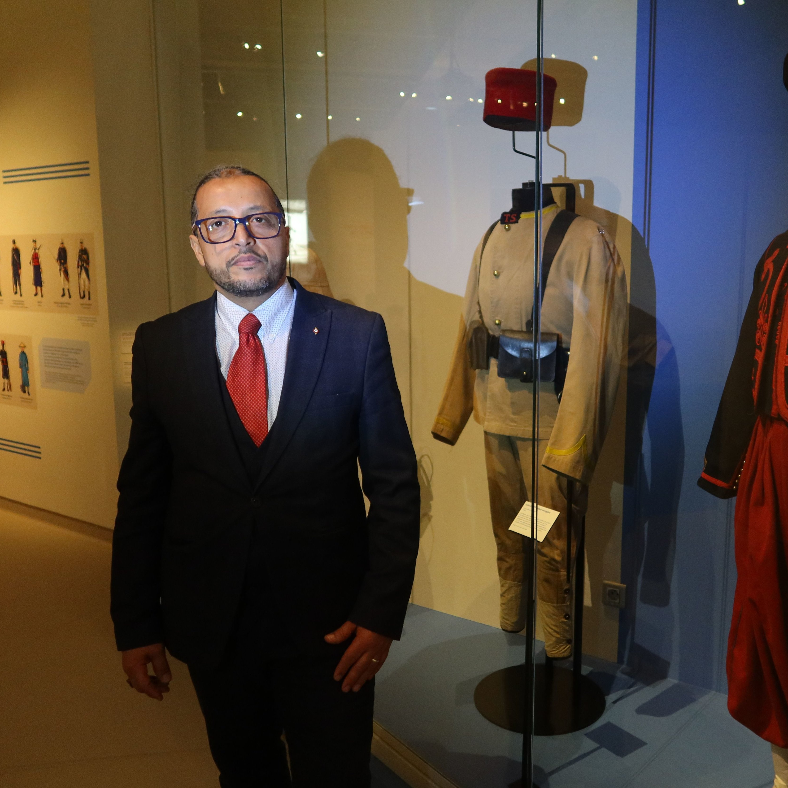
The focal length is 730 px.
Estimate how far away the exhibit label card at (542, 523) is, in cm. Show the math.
Edges: (516, 515), (550, 528)
Physical size ≈ 9.4 cm
Size in pixels = √((550 − 516)² + (528 − 515)²) = 36 px
Distance = focal length × physical size / size in pixels = 730 × 9.4 / 36 = 190.6 cm
